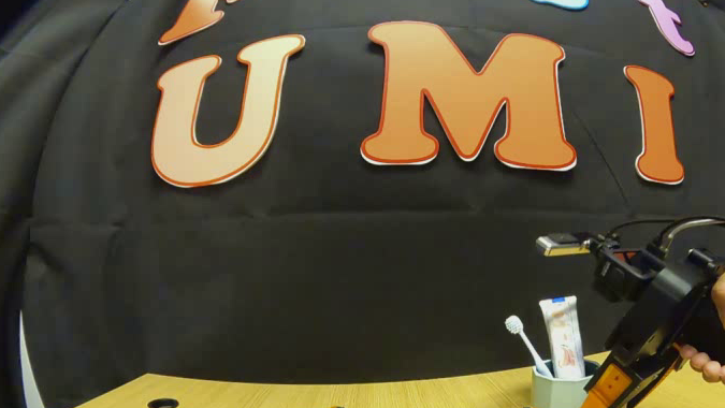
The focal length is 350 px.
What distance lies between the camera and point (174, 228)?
1.834 feet

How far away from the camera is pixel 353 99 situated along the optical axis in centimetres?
55.8

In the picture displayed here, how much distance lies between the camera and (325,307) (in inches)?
20.83

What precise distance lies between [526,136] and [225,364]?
69.9 cm

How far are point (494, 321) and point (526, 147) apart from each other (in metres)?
0.346

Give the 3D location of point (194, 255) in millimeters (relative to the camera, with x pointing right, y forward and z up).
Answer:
(-298, 550, -85)

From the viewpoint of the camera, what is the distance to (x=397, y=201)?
53.9 cm

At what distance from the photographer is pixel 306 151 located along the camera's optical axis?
553mm

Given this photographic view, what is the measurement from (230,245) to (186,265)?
0.102 meters

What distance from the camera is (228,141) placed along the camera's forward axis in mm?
565

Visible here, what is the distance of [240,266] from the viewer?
1.781ft

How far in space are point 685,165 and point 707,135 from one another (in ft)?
0.579

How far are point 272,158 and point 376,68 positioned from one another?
247mm

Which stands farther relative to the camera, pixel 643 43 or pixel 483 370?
pixel 643 43

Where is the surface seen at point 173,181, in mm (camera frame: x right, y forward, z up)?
(-349, 567, 62)

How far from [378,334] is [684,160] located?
79.3 centimetres

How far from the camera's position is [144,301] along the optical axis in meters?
0.548

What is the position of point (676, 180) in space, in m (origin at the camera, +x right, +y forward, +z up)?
(0.657, 0.515, 0.102)

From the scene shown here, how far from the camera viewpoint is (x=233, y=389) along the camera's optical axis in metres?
0.470
